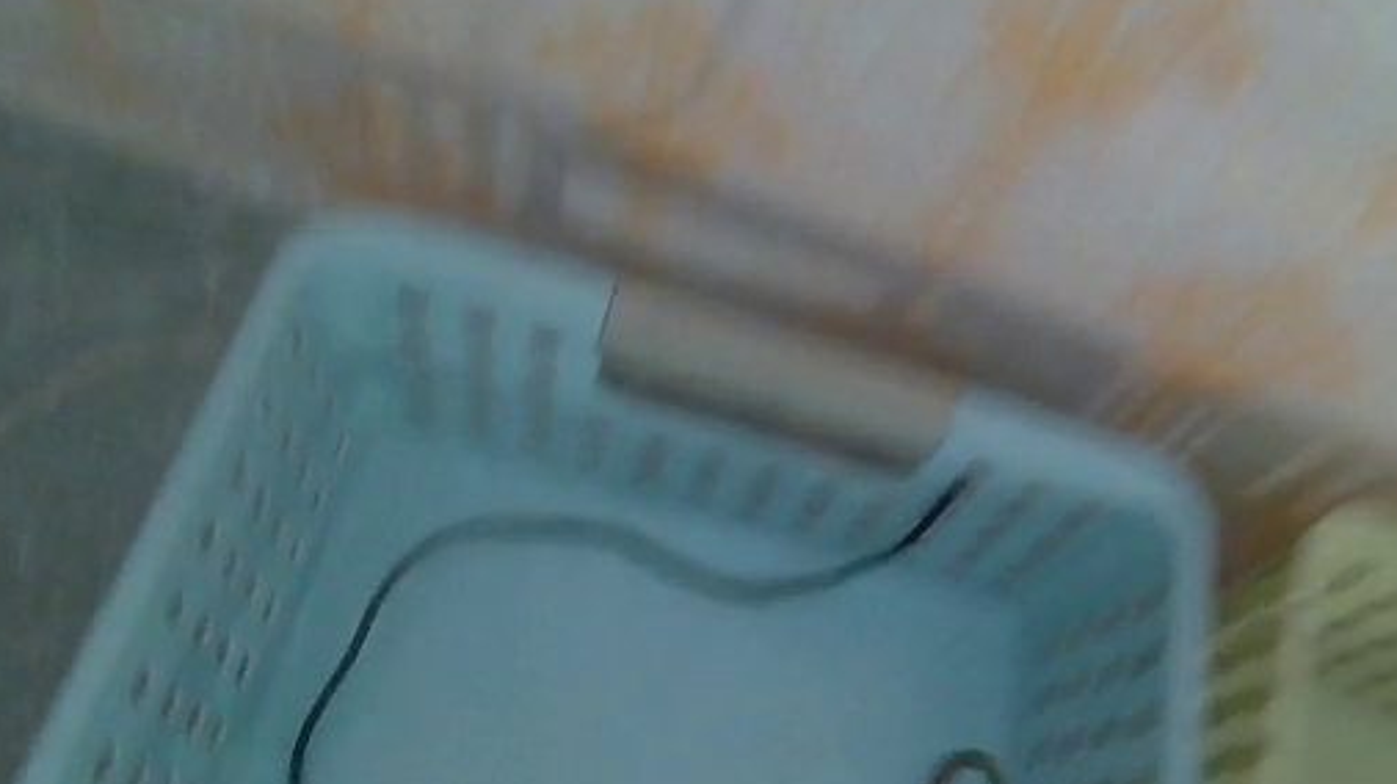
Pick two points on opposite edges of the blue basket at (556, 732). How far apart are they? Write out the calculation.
Actual size ≈ 21.7 cm
Opposite edges: (56, 710), (1199, 710)
Apparent size = 1199 - 56 = 1143 px
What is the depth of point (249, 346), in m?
0.208
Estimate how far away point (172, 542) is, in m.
0.194
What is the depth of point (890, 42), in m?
0.208
